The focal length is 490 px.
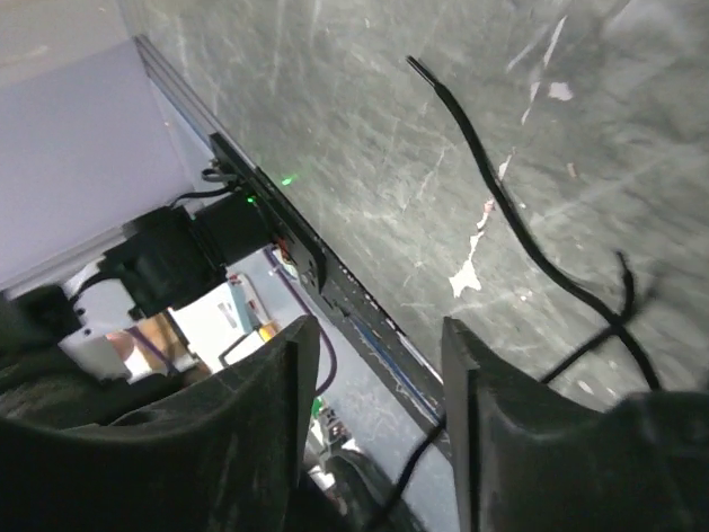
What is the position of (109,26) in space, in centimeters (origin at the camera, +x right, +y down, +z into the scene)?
(-27.9, -27.5, 58.2)

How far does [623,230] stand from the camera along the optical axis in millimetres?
161

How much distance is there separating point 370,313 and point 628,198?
29.0 cm

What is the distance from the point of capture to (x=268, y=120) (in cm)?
39.3

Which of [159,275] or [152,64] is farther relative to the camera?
[152,64]

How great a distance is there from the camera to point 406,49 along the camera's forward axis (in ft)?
0.686

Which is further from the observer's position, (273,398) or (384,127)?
(384,127)

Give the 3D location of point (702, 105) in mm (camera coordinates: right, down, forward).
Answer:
(92, -43, 120)

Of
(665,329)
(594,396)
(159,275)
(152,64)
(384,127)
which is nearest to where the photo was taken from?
(665,329)

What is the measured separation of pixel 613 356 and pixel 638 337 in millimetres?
20

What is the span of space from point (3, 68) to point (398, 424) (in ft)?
1.870

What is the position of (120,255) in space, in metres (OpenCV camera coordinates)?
(-0.196, -0.009, 0.430)

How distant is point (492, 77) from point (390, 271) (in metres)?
0.186

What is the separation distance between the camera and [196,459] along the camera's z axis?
0.229ft

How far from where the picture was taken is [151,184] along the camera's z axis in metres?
0.776

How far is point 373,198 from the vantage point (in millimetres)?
310

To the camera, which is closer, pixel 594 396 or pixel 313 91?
pixel 594 396

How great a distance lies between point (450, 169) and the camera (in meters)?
0.228

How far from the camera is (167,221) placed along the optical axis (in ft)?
1.477

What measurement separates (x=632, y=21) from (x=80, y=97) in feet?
2.149

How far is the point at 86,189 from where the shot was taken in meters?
0.716

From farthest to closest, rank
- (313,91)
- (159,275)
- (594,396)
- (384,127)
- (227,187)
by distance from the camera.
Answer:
(227,187), (159,275), (313,91), (384,127), (594,396)

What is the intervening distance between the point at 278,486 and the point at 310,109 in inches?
10.06
